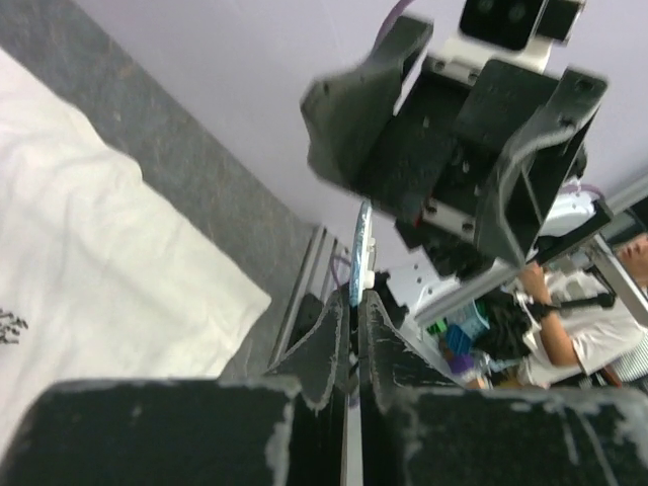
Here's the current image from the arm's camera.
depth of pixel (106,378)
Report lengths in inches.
~14.8 inches
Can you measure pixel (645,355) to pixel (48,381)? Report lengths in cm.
~479.7 centimetres
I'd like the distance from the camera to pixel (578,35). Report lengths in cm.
~61.5 centimetres
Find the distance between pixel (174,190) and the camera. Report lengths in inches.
~23.1 inches
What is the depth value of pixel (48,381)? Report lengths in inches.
~13.5 inches
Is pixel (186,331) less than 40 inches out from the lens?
yes
